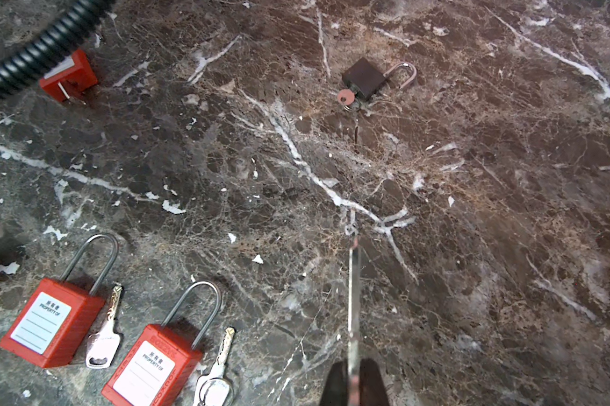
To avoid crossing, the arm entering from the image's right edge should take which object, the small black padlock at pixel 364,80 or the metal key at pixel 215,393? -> the small black padlock
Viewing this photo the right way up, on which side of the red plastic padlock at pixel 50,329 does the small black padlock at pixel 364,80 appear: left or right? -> right
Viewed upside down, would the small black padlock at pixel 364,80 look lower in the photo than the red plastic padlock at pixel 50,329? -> yes
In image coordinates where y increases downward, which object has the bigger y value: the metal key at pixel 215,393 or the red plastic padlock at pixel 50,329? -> the metal key
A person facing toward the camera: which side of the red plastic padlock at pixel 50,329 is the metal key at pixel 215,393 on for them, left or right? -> left
